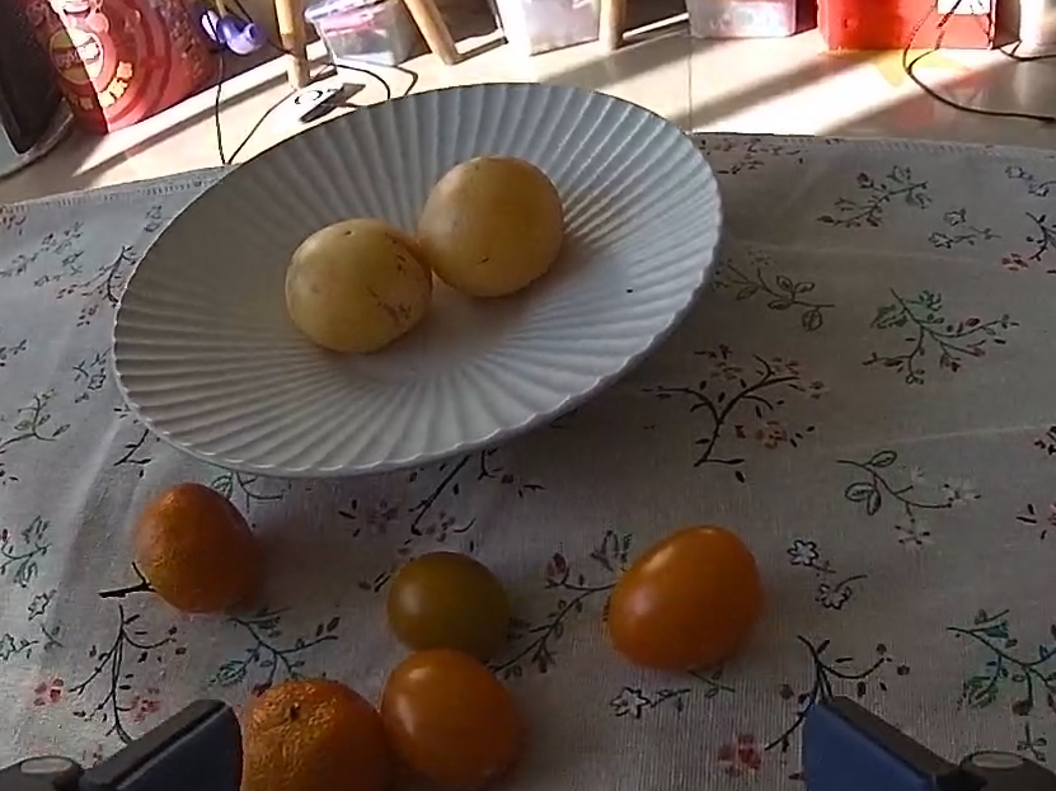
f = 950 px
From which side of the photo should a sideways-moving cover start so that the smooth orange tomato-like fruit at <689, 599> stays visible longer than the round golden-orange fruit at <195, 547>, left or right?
left
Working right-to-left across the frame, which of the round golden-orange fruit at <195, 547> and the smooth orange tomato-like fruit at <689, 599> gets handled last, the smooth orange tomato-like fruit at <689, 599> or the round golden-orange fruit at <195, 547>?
the round golden-orange fruit
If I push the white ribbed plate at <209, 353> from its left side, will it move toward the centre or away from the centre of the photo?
toward the centre
